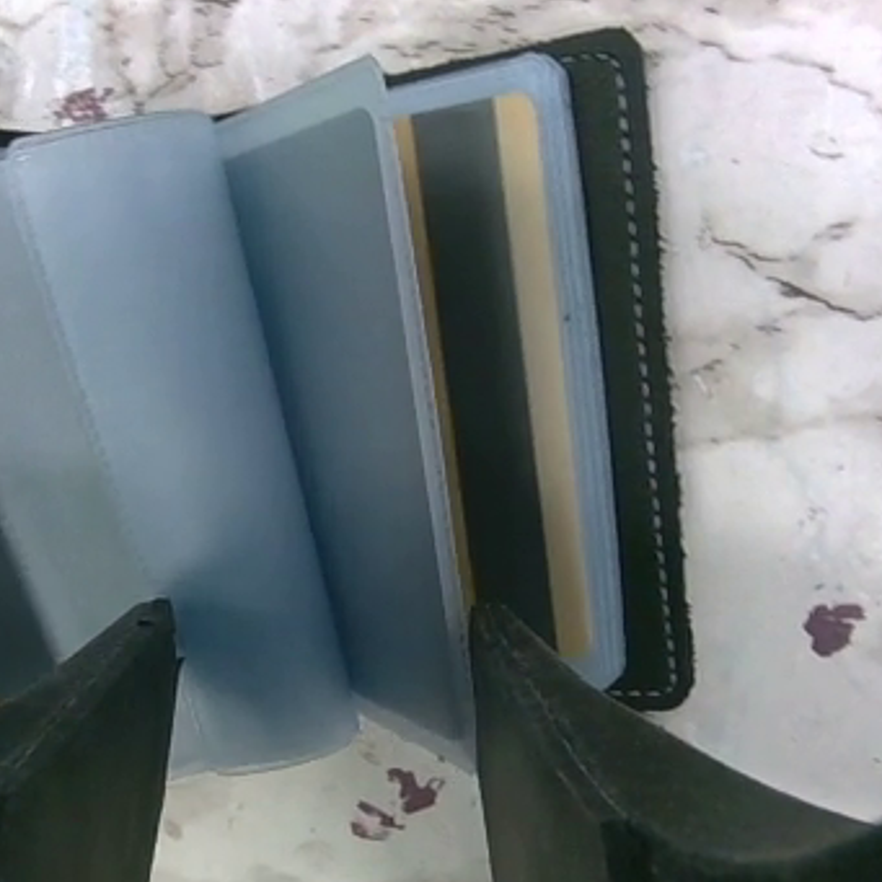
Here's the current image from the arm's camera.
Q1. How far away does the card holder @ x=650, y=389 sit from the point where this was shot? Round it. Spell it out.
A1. fifteen centimetres

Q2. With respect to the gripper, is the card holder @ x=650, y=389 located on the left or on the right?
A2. right

